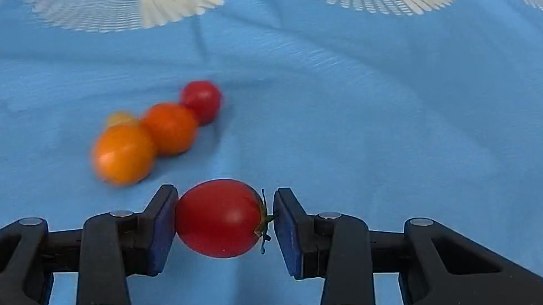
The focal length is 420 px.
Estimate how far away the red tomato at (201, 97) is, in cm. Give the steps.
Actual size ≈ 3.1 cm
Edges: (188, 83), (217, 115)
Size in pixels = sqrt((217 - 188)^2 + (115 - 83)^2) = 43 px
Depth = focal length * actual size / size in pixels = 420 * 3.1 / 43 = 30.3 cm
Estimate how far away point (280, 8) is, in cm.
40.8
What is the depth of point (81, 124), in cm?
28.2
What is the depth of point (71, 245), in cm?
8.6
